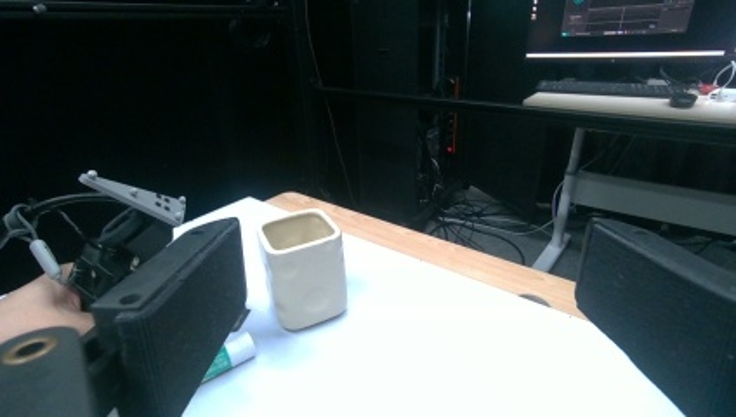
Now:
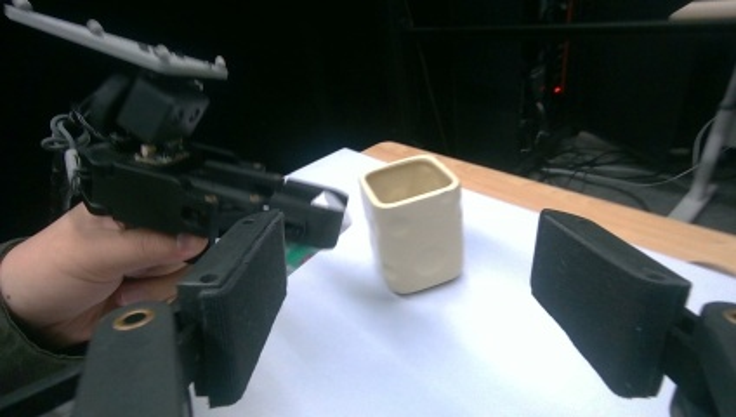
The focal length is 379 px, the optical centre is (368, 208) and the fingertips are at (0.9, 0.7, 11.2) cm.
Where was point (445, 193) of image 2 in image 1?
[328, 242]
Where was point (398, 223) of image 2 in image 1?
[288, 267]
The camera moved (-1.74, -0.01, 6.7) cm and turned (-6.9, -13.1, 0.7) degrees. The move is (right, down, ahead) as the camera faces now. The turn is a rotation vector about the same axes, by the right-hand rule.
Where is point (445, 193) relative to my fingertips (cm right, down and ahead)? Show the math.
Match in image 1: (328, 242)
Lens distortion: small
Without the rotation = (328, 242) rotated by (6.9, 13.1, -0.7) degrees = (415, 196)
Shift in x = 415 − 445 = -30 px
Pixels from centre = 415 − 368 = 47 px
Depth = (focal length × move right − pixels from centre × move ahead) ÷ shift = (379 × (-1.74) − 47 × 6.7) ÷ (-30) = (-659.46 − 314.9) ÷ (-30) = -974.36 ÷ (-30) = 32.5 cm
Right of the camera = (x − centre x) × depth ÷ focal length = (445 − 368) × 32.5 ÷ 379 = 6.6 cm
Down from the camera = (y − centre y) × depth ÷ focal length = (193 − 208) × 32.5 ÷ 379 = -1.3 cm
From the fingertips = (right, down, depth) − fingertips = (6.6, -1.3, 32.5) − (0.9, 0.7, 11.2) = (5.7, -2.0, 21.3) cm
Would closing now pinch that exact spot? no
